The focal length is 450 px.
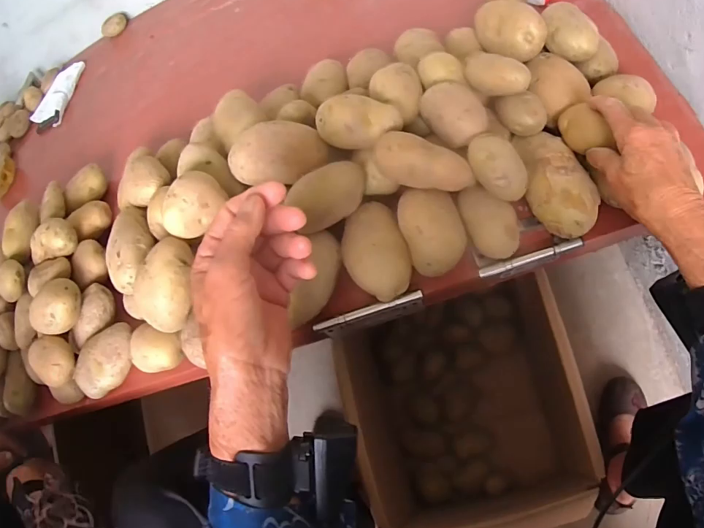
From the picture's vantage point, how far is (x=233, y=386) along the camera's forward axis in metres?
0.24

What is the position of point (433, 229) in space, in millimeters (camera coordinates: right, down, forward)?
(65, -27, 354)

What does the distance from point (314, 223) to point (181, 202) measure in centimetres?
12.1

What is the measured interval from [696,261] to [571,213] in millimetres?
128

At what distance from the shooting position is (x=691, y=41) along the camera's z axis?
0.36 m

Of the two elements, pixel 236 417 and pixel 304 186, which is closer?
pixel 236 417

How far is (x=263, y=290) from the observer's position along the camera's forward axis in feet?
0.98

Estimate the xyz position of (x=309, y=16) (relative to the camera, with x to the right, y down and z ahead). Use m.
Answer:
(-0.088, -0.352, 0.587)

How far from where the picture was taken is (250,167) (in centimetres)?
39.1

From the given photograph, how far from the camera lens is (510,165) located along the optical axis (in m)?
0.35

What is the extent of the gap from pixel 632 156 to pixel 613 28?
33.5 centimetres

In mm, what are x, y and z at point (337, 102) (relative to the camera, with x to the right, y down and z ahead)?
(-19, -136, 370)

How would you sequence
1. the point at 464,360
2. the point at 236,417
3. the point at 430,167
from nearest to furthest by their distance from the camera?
the point at 236,417
the point at 430,167
the point at 464,360

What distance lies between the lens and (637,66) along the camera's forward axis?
0.44 metres

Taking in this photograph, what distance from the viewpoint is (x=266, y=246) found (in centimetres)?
30.6

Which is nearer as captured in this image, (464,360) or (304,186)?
(304,186)

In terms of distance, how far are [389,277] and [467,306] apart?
384 mm

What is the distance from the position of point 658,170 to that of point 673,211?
1.29 inches

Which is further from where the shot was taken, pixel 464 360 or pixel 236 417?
pixel 464 360

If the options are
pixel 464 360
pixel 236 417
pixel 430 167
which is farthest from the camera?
pixel 464 360

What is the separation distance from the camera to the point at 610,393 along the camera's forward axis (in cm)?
63.8

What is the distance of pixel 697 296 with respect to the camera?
0.24 metres

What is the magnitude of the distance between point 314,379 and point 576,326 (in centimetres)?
48.0
